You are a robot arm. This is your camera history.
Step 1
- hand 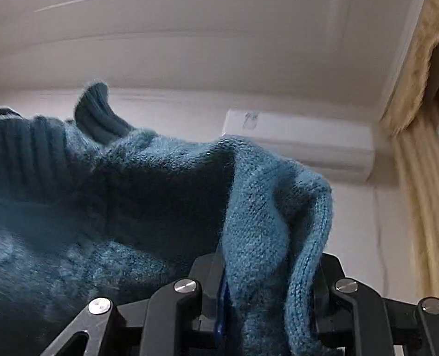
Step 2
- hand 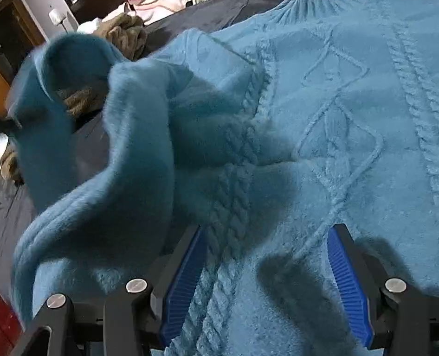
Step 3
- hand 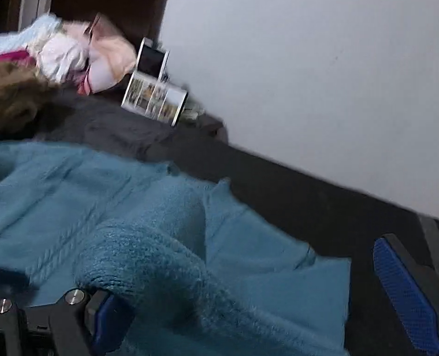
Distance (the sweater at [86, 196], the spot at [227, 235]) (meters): 0.19
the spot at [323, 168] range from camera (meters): 0.98
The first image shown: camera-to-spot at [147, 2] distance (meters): 1.43
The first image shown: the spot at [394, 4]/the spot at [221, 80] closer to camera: spot at [394, 4]
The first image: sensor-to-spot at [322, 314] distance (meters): 0.07
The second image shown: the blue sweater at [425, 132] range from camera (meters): 0.13
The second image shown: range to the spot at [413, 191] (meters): 0.12
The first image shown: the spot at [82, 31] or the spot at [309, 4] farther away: spot at [82, 31]
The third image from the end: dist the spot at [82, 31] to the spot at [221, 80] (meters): 1.10
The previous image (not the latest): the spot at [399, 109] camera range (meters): 0.14
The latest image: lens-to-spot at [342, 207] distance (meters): 0.46
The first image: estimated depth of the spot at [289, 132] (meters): 1.43
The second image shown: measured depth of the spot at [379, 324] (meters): 0.06
